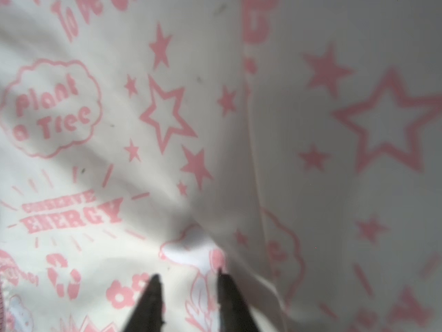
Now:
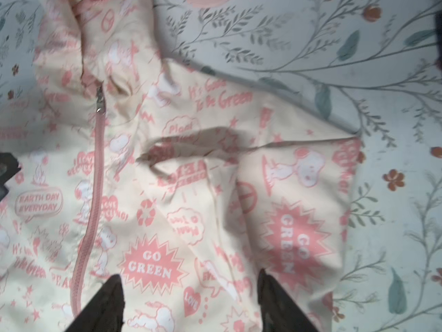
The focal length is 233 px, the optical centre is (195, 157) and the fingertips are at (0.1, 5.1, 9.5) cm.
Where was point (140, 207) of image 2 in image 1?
[49, 265]
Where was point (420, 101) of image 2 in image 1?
out of view
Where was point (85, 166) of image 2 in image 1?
out of view
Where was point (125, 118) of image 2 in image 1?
out of view
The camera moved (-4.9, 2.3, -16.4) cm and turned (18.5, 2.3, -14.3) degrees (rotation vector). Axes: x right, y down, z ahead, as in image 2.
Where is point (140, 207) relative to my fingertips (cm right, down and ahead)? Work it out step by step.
In image 1: (49, 265)
Lens distortion: small
With the camera's turn undone = (49, 265) rotated by (-18.5, -2.3, 14.3) degrees = (-36, 325)
Shift in x = -36 - 140 = -176 px
Pixels from centre = -36 - 195 = -231 px
Depth = (focal length * move right - pixels from centre * move ahead) / shift = (233 * (-4.9) - (-231) * (-16.4)) / (-176) = (-1141.7 - 3788.4) / (-176) = -4930.1 / (-176) = 28.0 cm
Right of the camera ~ -6.6 cm
Down from the camera ~ 5.6 cm
From the fingertips = (right, down, depth) - fingertips = (-6.6, 5.6, 28.0) - (0.1, 5.1, 9.5) = (-6.7, 0.5, 18.5) cm
Is that point where the fingertips would close? no
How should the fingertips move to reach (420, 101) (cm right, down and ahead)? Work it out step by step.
In image 1: out of view, so can't triangulate
Depth ~ 21.2 cm
Right of the camera ~ 20.6 cm
Down from the camera ~ -4.8 cm
From the fingertips = (right, down, depth) - fingertips = (20.6, -4.8, 21.2) - (0.1, 5.1, 9.5) = (20.5, -9.9, 11.7) cm
Is that point where the fingertips would close? no
